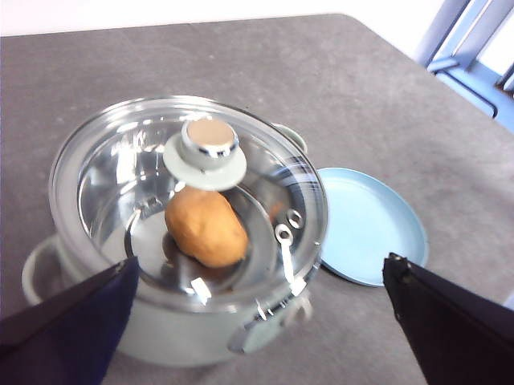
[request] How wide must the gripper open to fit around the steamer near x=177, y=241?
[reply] Somewhere near 22.2cm.
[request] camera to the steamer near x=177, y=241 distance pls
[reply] Looks like 37.1cm.
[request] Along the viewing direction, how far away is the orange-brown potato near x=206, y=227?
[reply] It's about 34.8cm away.
